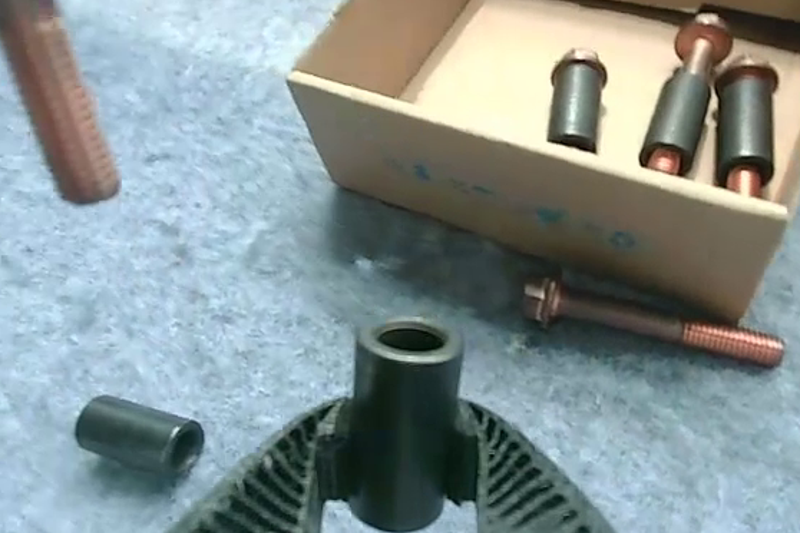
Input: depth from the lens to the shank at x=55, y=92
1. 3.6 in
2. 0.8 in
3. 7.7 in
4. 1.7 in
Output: 1.
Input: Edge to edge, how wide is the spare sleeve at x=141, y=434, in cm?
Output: 1.8 cm
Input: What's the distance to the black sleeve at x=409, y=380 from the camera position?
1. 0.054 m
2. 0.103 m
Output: 2.
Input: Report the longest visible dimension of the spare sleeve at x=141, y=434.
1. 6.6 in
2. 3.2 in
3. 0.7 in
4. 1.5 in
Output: 4.
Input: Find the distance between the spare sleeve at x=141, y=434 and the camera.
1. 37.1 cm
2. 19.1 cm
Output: 2.
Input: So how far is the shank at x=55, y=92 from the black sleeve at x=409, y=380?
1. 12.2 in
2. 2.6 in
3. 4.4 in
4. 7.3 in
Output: 2.
